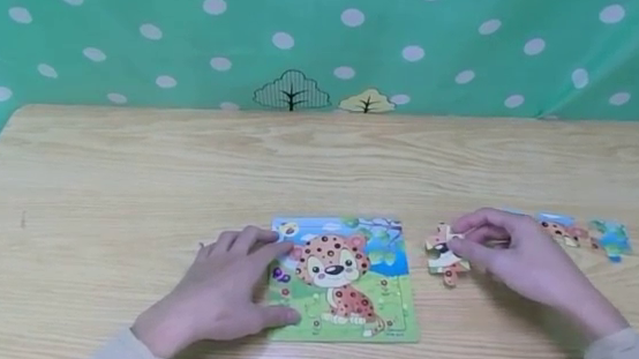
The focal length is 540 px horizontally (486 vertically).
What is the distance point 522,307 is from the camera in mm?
588

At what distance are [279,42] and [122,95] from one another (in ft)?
0.826

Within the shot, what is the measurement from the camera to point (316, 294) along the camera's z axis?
0.587 meters

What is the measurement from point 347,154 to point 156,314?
33.7cm

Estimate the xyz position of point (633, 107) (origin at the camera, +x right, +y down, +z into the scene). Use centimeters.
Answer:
(42.9, -11.2, 75.0)

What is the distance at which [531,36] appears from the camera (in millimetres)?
633

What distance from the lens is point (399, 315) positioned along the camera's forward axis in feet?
1.891

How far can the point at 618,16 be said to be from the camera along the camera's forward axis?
0.618m

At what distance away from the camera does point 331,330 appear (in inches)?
22.27

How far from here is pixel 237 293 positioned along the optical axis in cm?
50.6

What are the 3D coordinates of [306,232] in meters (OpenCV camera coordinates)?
(-0.015, 0.065, 0.632)

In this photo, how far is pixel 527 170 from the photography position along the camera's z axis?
2.330 feet

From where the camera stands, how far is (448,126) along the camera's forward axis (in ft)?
2.469

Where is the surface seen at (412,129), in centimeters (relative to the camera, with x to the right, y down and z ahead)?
(12.8, -7.7, 74.7)
